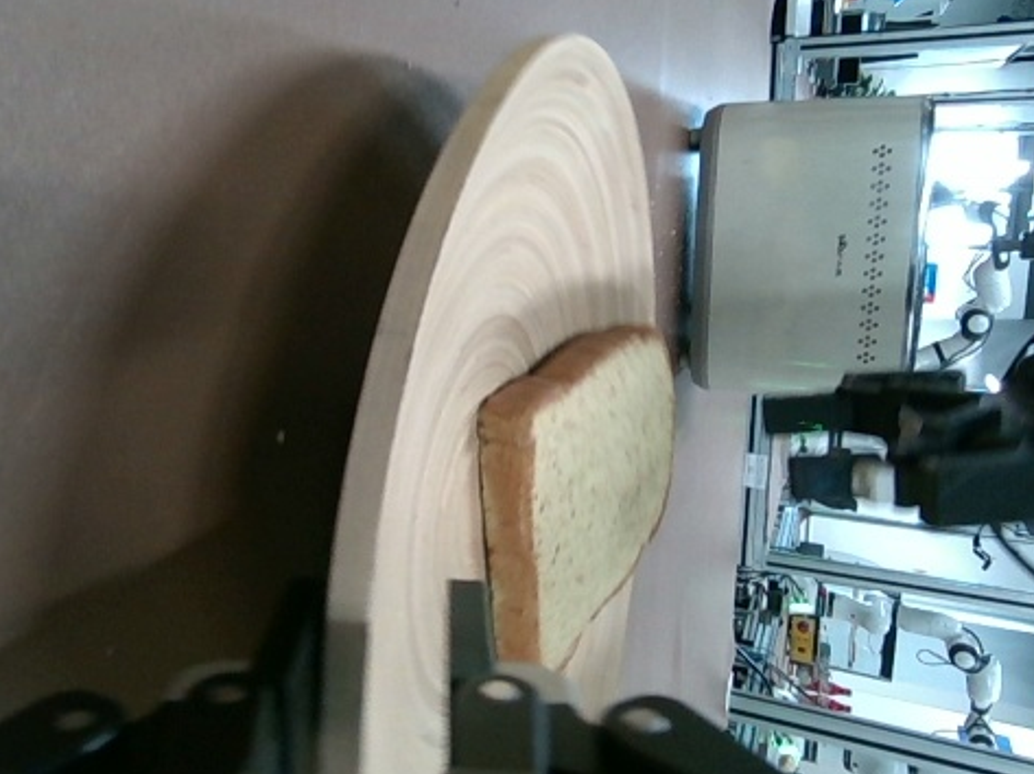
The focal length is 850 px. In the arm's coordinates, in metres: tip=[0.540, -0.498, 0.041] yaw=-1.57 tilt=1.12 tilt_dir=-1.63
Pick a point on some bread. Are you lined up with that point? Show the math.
Bread: pixel (576, 486)
Going straight down, the gripper lands at: (196, 617)
Gap right in the image ≈ 0.143 m
Gap up in the image ≈ -0.007 m, after correcting for the viewing angle (in raw pixels, the point is above the landing spot)
Image right, in the arm's axes = (cos(yaw), sin(yaw)) = (cos(-1.57), sin(-1.57)) = (0.001, -1.000)
Image up, in the arm's axes = (-sin(yaw), cos(yaw)) = (1.000, 0.001)
Move = gap right · image right + gap up · image up = 0.143 · (0.001, -1.000) + (-0.007) · (1.000, 0.001) = (-0.007, -0.143) m
Target = tip + move = (0.540, -0.498) + (-0.007, -0.143) = (0.533, -0.641) m
Distance to move = √((-0.007)² + (-0.143)²) = 0.143 m
Lined up (within 0.02 m)? 0.143 ≥ 0.02, so no
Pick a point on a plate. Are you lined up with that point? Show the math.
Plate: pixel (477, 311)
Going straight down, the gripper lands at: (196, 617)
Gap right in the image ≈ 0.085 m
Gap up in the image ≈ 0.059 m
Image right, in the arm's axes = (cos(yaw), sin(yaw)) = (cos(-1.57), sin(-1.57)) = (0.001, -1.000)
Image up, in the arm's axes = (-sin(yaw), cos(yaw)) = (1.000, 0.001)
Move = gap right · image right + gap up · image up = 0.085 · (0.001, -1.000) + 0.059 · (1.000, 0.001) = (0.059, -0.085) m
Target = tip + move = (0.540, -0.498) + (0.059, -0.085) = (0.599, -0.583) m
Distance to move = √(0.059² + (-0.085)²) = 0.103 m
Lined up (within 0.02 m)? 0.103 ≥ 0.02, so no
